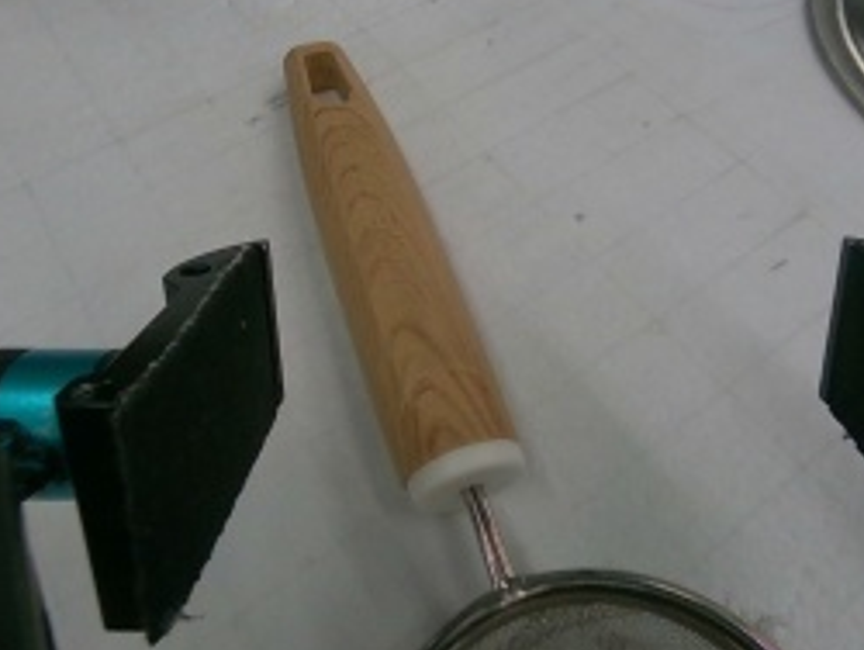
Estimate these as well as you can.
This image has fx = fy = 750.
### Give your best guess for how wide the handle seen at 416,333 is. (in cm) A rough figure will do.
~2 cm

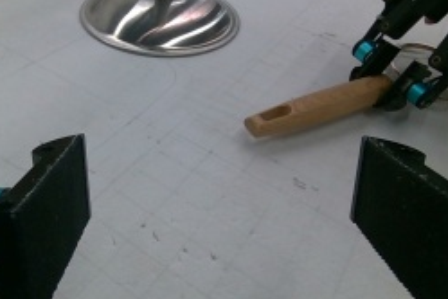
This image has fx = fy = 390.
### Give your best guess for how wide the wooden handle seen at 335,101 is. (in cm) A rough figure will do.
~2 cm

